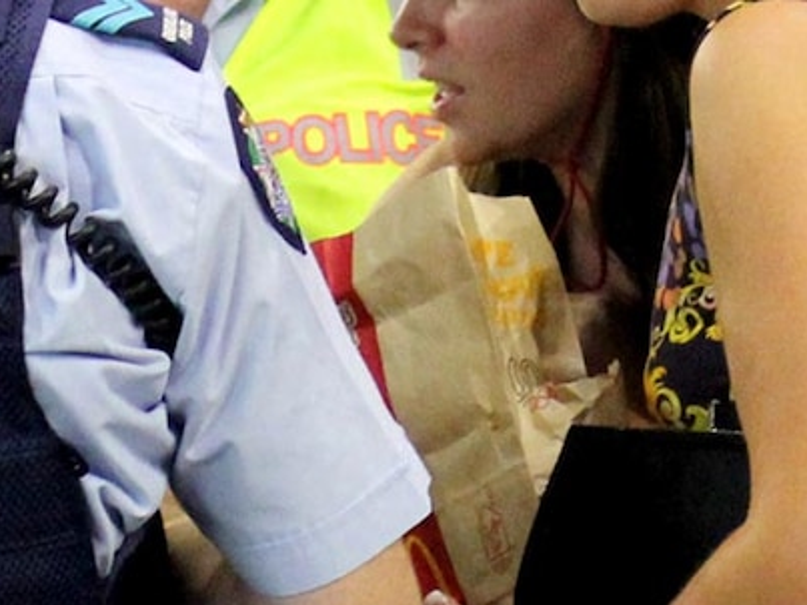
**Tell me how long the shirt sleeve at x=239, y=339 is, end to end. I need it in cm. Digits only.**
32

